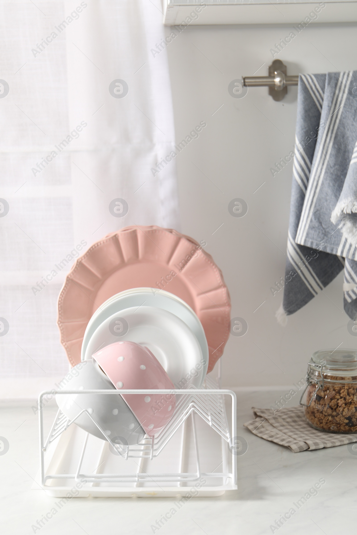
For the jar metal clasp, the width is 3 centimeters.
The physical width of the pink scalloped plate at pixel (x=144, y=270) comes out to 30 centimeters.
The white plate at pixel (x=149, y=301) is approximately 18 centimeters in width.
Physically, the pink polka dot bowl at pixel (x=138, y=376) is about 15 centimeters in length.
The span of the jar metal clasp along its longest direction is 8 centimeters.
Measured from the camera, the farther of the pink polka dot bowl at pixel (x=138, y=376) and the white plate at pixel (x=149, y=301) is the white plate.
